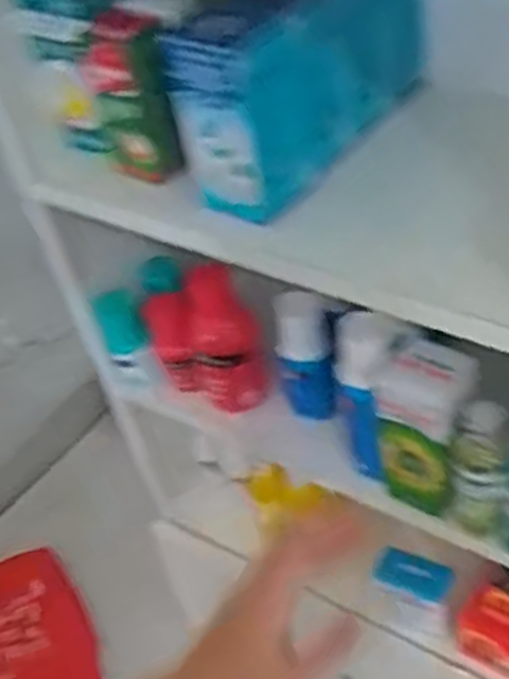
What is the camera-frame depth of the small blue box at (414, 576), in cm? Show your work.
Edges: (375, 563), (451, 589)
Actual span across the view ≈ 7.6 cm
Span in the image = √((451 - 375)² + (589 - 563)²) = 80 px
Focal length ≈ 840 px
Distance from the camera = focal length · actual span / span in the image = 840 · 7.6 / 80 = 79.8 cm
